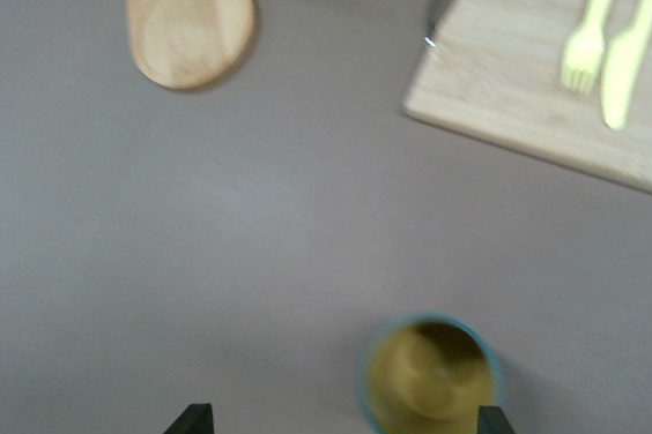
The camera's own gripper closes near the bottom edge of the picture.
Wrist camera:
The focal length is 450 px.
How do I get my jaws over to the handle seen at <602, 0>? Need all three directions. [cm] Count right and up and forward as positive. [19.1, 25.2, 20.9]
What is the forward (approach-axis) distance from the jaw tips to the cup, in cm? 18.3
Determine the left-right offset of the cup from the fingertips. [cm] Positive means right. 5.3
